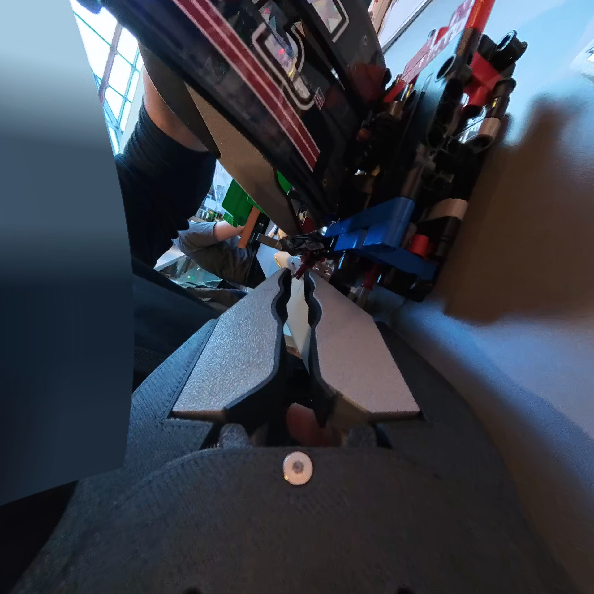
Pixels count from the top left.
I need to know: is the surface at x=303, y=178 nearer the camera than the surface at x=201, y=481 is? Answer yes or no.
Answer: No
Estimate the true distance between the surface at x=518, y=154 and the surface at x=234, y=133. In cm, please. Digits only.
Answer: 12.7
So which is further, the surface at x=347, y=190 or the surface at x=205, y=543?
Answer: surface at x=347, y=190
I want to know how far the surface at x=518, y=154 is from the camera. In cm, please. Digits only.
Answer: 10.0
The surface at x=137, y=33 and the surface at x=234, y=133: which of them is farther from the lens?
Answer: surface at x=234, y=133
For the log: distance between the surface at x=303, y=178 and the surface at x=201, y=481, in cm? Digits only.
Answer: 8.9
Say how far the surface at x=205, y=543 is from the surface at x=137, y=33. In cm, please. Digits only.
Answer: 11.0
